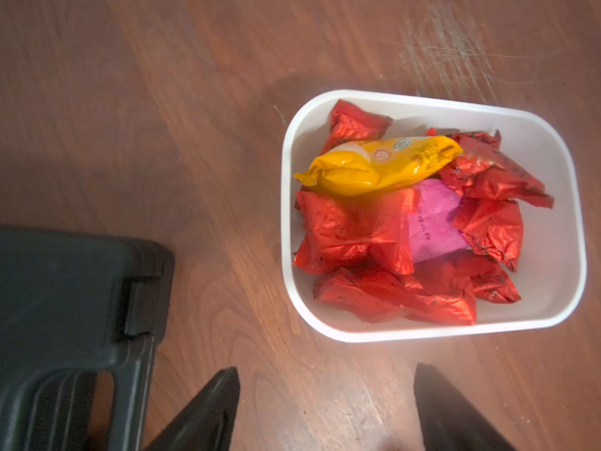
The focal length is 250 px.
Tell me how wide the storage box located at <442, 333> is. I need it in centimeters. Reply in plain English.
The breadth of the storage box located at <442, 333> is about 16.9 centimeters.
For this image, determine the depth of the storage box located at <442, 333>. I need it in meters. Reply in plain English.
The z-distance from the camera to the storage box located at <442, 333> is 0.177 meters.
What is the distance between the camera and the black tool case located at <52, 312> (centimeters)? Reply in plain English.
In camera coordinates, the black tool case located at <52, 312> has a depth of 13.7 centimeters.
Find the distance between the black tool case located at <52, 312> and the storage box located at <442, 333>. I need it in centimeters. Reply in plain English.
The distance separating the black tool case located at <52, 312> and the storage box located at <442, 333> is roughly 23.6 centimeters.
